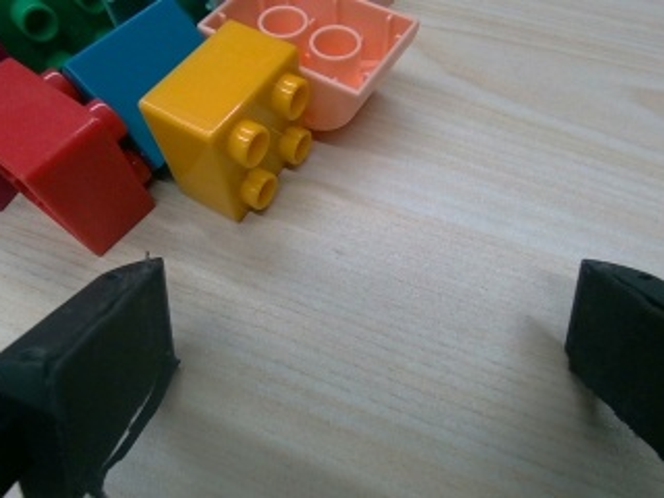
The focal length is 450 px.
distance from the yellow brick near (x=223, y=125) to the red brick near (x=46, y=146) in cm? A rough figure will do. Return JSON.
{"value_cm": 3}

How much jaw opening does the yellow brick near (x=223, y=125) require in cm? A rough figure will do. Return JSON.
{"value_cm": 4}

What is the depth value of the red brick near (x=46, y=146) in cm? A rough figure will do. Return JSON.
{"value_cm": 9}

